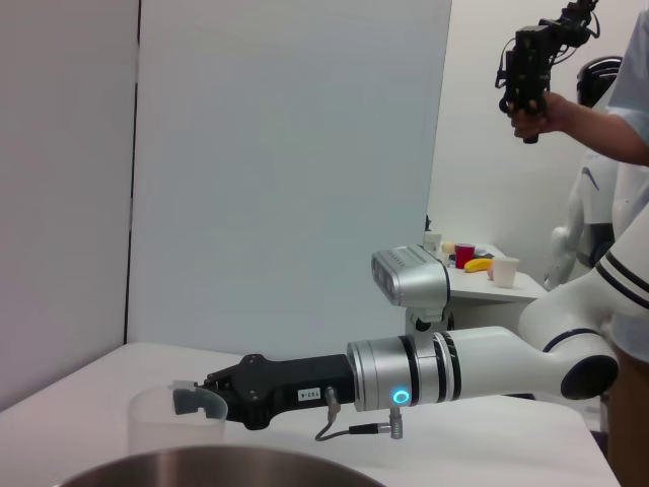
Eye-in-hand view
Would you say point (198,322) is behind point (40,82), depth-wise, from the camera's view? Yes or no?
=> Yes.
Tell me by how much the side table @ (486,279) is farther from the camera than point (150,229). No need to be exact.
=> 108 centimeters.
